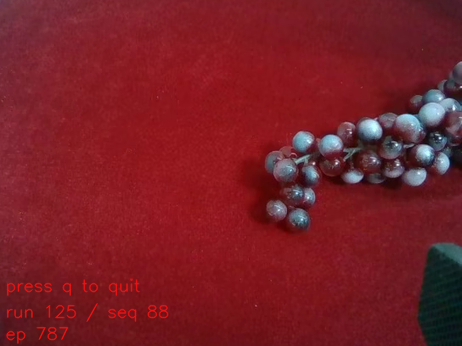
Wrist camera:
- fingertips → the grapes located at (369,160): 30.6 cm
